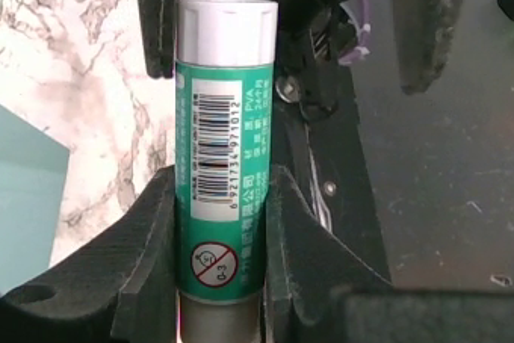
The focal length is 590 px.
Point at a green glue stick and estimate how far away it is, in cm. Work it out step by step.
Pixel: (226, 32)
Endpoints: (176, 176), (268, 180)
Span in pixels = √((268 − 176)² + (180 − 176)²) = 92 px
Physical span ≈ 1.8 cm
Depth = focal length × physical span ÷ span in pixels = 590 × 1.8 ÷ 92 = 11.5 cm
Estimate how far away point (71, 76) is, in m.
0.456
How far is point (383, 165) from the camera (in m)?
0.560
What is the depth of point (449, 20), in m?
0.112
